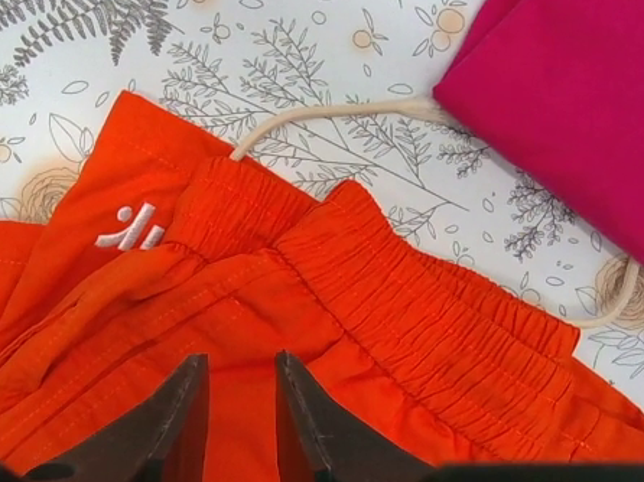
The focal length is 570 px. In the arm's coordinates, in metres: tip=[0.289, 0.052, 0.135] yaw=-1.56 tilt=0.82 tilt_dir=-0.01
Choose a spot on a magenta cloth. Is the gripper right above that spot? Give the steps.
Magenta cloth: pixel (578, 74)
Going straight down, the gripper lands at: (238, 329)
Gap right in the image ≈ 0.147 m
Gap up in the image ≈ 0.110 m
Image right, in the arm's axes = (cos(yaw), sin(yaw)) = (cos(-1.56), sin(-1.56)) = (0.011, -1.000)
Image up, in the arm's axes = (-sin(yaw), cos(yaw)) = (1.000, 0.011)
Move = gap right × image right + gap up × image up = 0.147 × (0.011, -1.000) + 0.110 × (1.000, 0.011) = (0.112, -0.146) m
Target = tip + move = (0.289, 0.052) + (0.112, -0.146) = (0.401, -0.094) m
Length of the move = √(0.112² + (-0.146)²) = 0.184 m
Lined up (within 0.02 m)? 0.184 ≥ 0.02, so no
